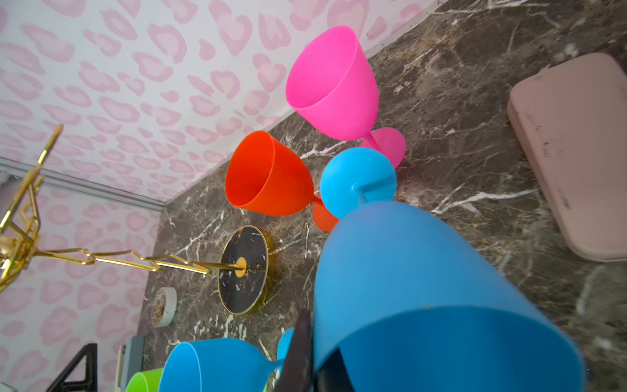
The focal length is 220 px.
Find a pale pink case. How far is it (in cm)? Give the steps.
Position in the image: (567, 106)
Edges: (567, 61), (567, 241)
Size in pixels = 241 - 61 = 180 px
Real size ~ 15.5 cm
Depth = focal length * real size / size in pixels = 220 * 15.5 / 180 = 18.9 cm
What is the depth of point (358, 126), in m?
0.226
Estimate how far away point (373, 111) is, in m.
0.227
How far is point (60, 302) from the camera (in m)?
0.628
